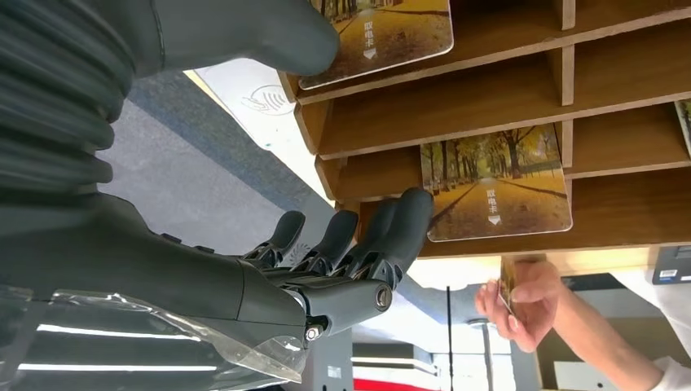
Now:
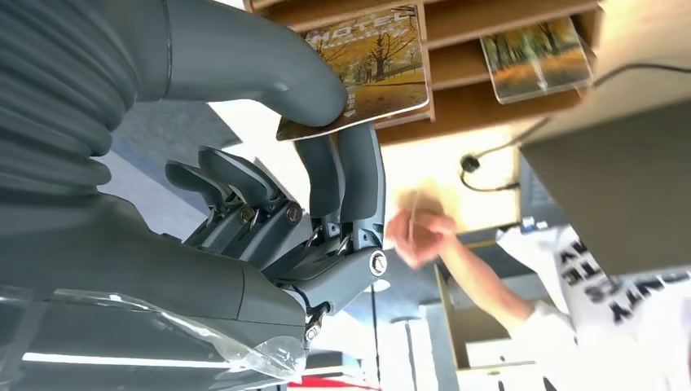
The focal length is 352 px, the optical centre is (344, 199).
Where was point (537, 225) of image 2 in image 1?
[681, 278]
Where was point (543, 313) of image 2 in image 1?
[679, 382]
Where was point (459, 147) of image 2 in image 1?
hidden
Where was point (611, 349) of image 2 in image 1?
out of view
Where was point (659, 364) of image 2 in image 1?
out of view
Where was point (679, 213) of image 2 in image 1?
out of view
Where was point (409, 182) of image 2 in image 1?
hidden
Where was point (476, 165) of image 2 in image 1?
hidden
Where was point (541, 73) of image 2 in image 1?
out of view
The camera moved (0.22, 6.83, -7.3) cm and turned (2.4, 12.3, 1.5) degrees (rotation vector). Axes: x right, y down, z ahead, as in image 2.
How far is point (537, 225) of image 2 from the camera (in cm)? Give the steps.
Same point in image 1: (681, 278)
Lens distortion: small
Corrected for the turn = (681, 278) rotated by (-2.4, -12.3, -1.5) degrees = (563, 273)
Disparity in y = 273 - 225 = 48 px
Pixels from centre = 273 - 199 = 74 px
Depth = (focal length * move down - pixels from centre * move ahead) / disparity = (352 * 6.83 - 74 * (-7.3)) / 48 = (2404.16 - (-540.2)) / 48 = 2944.36 / 48 = 61.3 cm
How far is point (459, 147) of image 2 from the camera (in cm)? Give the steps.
Same point in image 1: hidden, so can't triangulate
Depth by eye ~ 45.0 cm
